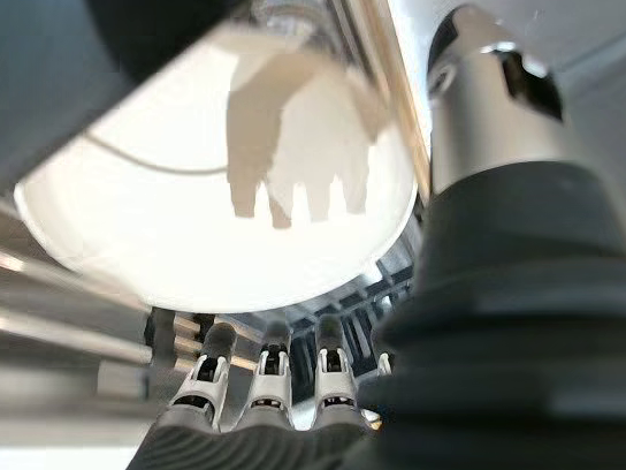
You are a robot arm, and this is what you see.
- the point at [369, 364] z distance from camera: 12.7 inches
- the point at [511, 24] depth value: 13.7 inches
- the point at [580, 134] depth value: 13.5 inches
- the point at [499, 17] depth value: 13.4 inches
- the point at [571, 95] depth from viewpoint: 14.2 inches
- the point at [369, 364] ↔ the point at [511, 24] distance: 13.6 inches
